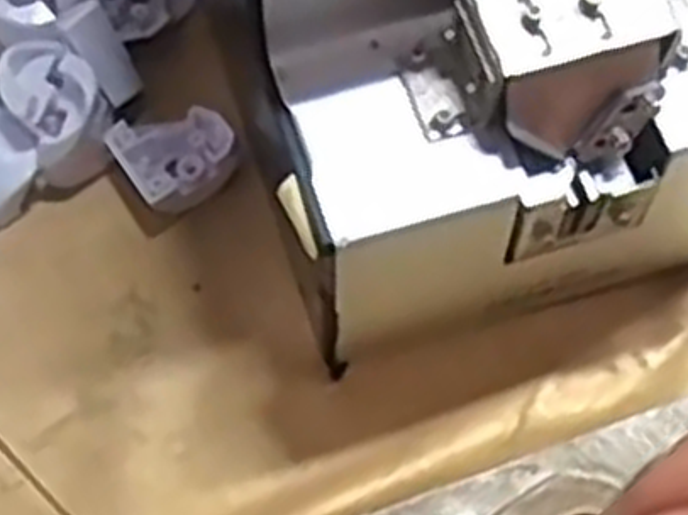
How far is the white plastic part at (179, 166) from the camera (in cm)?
39.6
